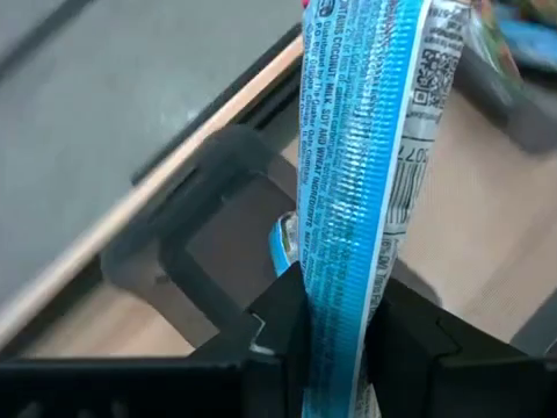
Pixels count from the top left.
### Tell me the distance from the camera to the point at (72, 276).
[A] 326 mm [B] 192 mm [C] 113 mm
A

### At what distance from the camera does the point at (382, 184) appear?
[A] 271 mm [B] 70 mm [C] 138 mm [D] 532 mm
B

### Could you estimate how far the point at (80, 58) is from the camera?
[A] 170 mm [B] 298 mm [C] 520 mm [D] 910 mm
D

